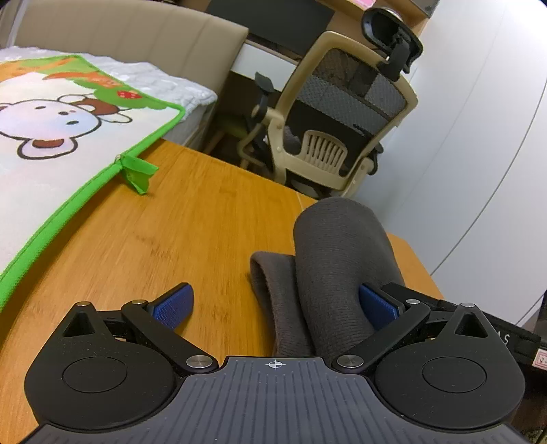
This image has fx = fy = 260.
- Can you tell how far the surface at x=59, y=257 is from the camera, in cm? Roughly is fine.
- The camera is 12 cm from the surface at x=59, y=257.
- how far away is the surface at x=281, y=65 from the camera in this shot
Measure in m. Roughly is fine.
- It's roughly 1.01 m from the lens.
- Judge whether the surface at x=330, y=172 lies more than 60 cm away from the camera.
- Yes
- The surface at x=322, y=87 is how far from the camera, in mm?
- That's 739 mm.
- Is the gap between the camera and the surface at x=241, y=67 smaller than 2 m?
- Yes
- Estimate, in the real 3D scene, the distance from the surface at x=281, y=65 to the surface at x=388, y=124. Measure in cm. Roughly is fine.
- Best guess: 55 cm.
